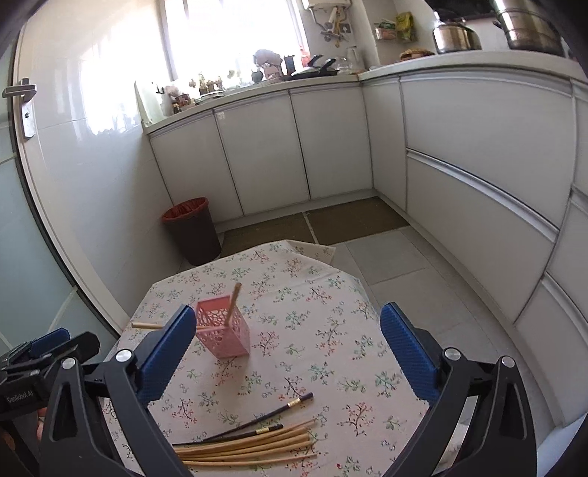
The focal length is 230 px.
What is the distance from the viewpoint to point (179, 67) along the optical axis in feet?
4.187

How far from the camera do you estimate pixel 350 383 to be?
0.301 meters

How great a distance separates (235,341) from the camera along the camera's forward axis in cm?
35.5

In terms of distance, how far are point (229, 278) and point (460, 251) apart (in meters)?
0.775

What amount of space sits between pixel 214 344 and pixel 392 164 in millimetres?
1072

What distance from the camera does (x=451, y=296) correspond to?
0.667 meters

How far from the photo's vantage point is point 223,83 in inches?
55.30

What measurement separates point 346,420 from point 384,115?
1.156m

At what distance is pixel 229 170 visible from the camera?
1.192 metres

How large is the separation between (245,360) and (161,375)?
0.352 meters

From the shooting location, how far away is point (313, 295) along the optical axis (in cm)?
48.4

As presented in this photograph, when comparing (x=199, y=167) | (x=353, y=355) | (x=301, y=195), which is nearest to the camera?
(x=353, y=355)

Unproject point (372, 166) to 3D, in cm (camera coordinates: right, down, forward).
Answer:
(47.0, -43.3, 127.1)

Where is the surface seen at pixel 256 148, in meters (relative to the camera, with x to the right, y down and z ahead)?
(-0.196, -0.483, 1.147)

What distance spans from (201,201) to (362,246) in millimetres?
859

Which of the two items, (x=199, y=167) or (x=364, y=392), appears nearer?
(x=364, y=392)

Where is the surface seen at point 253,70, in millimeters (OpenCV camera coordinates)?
(-299, -1282, 1383)

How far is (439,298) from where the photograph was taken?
676 millimetres

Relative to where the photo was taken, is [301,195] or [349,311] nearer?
[349,311]

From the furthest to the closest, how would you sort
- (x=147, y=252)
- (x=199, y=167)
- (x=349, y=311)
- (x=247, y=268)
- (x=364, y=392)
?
(x=199, y=167), (x=147, y=252), (x=247, y=268), (x=349, y=311), (x=364, y=392)

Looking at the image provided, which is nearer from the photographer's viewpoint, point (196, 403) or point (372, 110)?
point (196, 403)

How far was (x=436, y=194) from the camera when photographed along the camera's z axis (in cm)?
73.7

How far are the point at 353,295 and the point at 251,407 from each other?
0.297 metres
